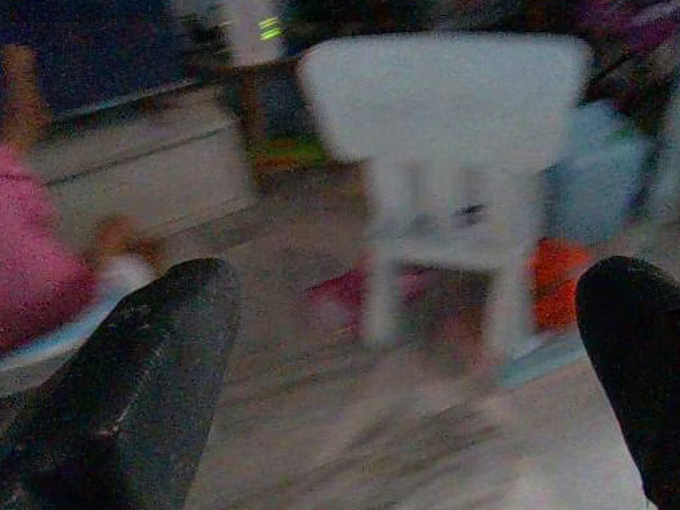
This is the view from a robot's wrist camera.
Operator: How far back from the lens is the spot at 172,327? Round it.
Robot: 3 inches.
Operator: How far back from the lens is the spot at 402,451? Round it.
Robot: 38 inches.
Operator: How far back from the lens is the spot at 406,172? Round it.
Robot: 34 inches.
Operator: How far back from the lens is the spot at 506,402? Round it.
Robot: 40 inches.
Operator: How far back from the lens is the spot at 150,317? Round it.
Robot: 3 inches.
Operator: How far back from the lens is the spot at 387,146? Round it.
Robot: 34 inches.
